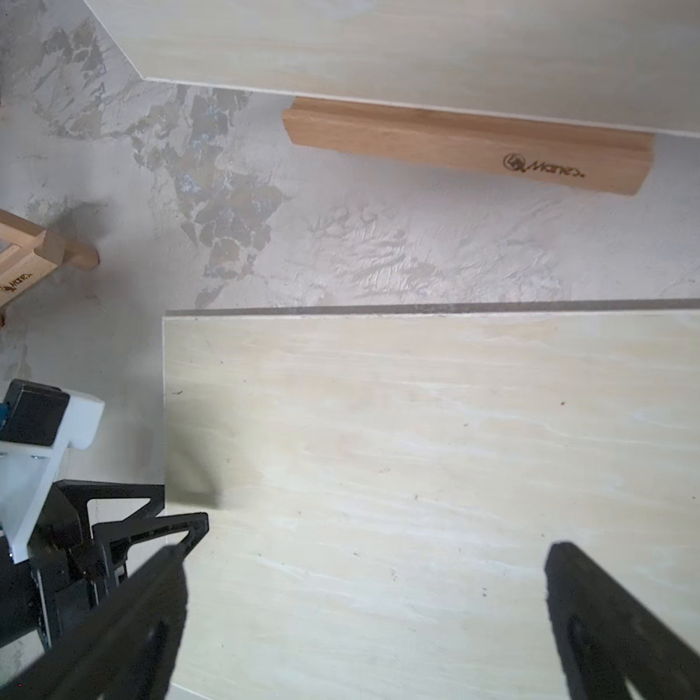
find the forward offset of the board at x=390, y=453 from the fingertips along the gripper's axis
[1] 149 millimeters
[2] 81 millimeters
[1] 149 millimeters
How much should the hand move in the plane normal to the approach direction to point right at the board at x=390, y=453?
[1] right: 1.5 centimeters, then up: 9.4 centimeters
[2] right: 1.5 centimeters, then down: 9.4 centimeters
[2] right: 1.5 centimeters, then down: 9.4 centimeters
